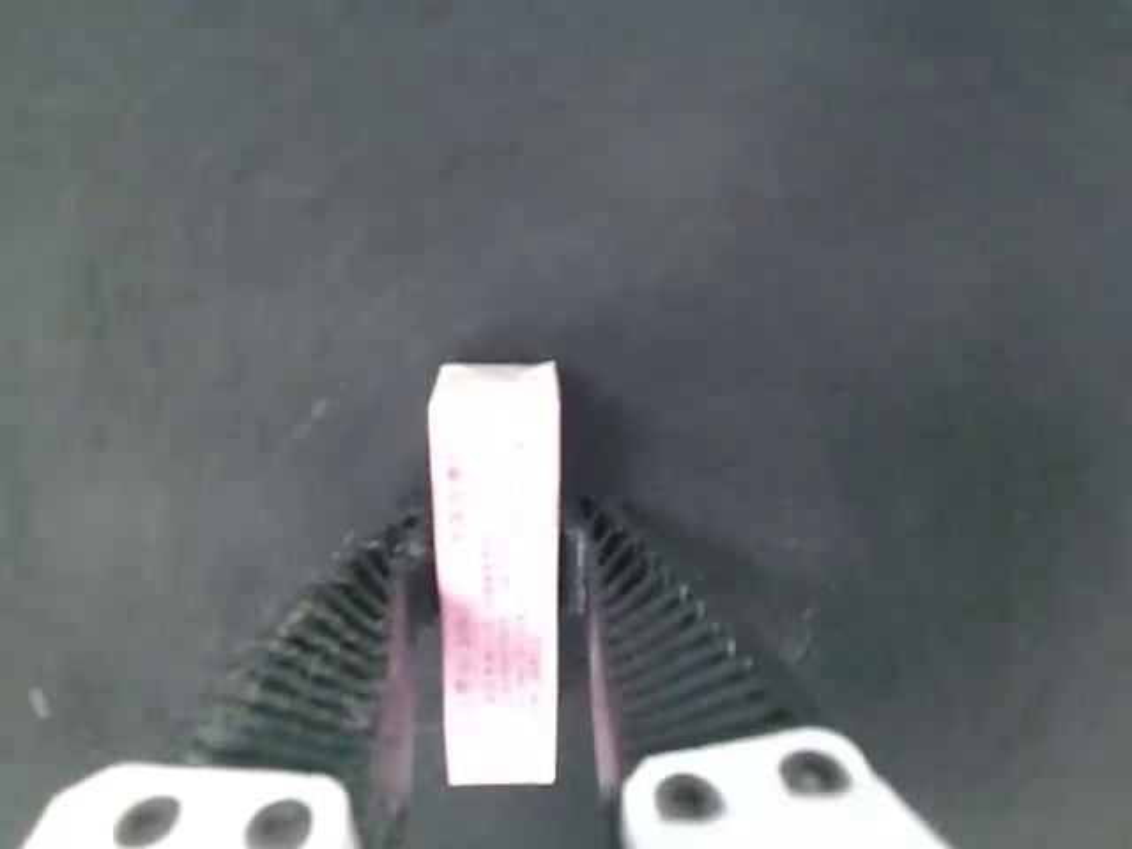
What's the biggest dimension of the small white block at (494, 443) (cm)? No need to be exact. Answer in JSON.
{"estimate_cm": 7}
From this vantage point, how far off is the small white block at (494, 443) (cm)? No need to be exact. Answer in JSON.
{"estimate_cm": 10}
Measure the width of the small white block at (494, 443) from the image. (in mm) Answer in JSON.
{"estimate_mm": 17}
